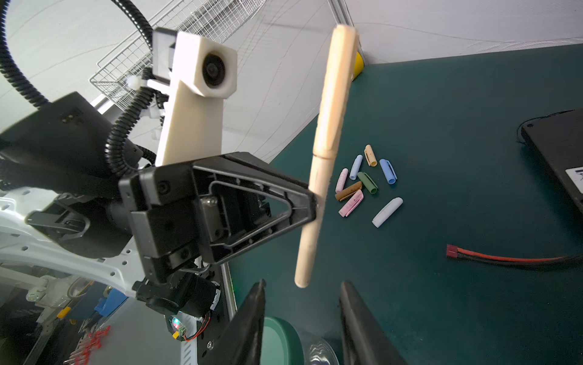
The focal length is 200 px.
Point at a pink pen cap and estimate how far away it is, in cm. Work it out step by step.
Pixel: (357, 198)
Opposite edges: (341, 216), (362, 192)
Apparent size = √((362 − 341)² + (216 − 192)²) = 32 px
Physical size ≈ 5.7 cm
Depth = focal length × physical size ÷ apparent size = 200 × 5.7 ÷ 32 = 35.6 cm
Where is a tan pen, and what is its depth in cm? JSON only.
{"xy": [345, 37], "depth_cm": 8.8}
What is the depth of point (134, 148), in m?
0.175
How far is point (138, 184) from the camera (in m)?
0.115
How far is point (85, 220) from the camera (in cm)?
18.4
